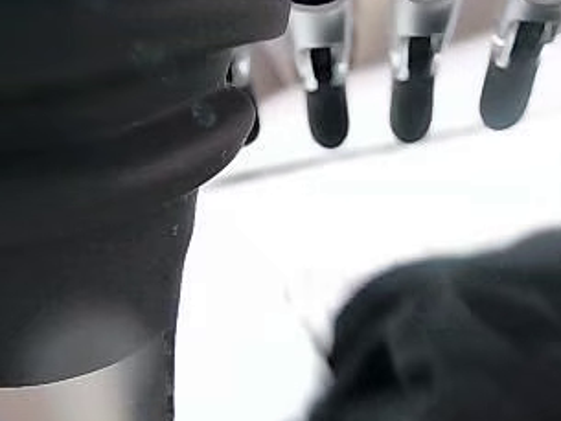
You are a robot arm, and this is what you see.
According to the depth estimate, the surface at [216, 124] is 66 millimetres from the camera.
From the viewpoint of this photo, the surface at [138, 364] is 74 millimetres away.
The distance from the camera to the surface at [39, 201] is 56 millimetres.
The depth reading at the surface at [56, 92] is 54 millimetres.
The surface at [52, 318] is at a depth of 66 millimetres.
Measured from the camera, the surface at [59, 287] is 64 millimetres away.
